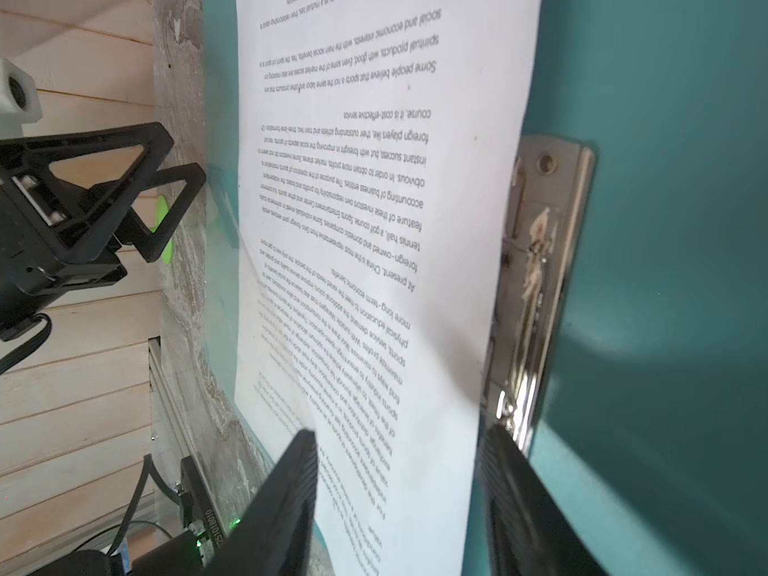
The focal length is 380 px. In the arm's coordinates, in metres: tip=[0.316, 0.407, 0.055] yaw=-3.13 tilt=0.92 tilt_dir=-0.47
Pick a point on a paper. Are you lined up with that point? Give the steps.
Paper: at (389, 0)
Spot straight below the gripper: (471, 401)
Gap right in the picture ~ -0.030 m
Gap up in the picture ~ 0.120 m
Picture right, in the arm's axes = (cos(yaw), sin(yaw)) = (cos(-3.13), sin(-3.13)) = (-1.000, -0.012)
Picture up, in the arm's axes = (-sin(yaw), cos(yaw)) = (0.012, -1.000)
Move = gap right * picture right + gap up * picture up = -0.030 * (-1.000, -0.012) + 0.120 * (0.012, -1.000) = (0.031, -0.120) m
New position = tip + move = (0.316, 0.407) + (0.031, -0.120) = (0.347, 0.287) m
Distance to move = sqrt(0.031**2 + (-0.120)**2) = 0.124 m
Lined up (within 0.02 m)? 0.124 >= 0.02, so no
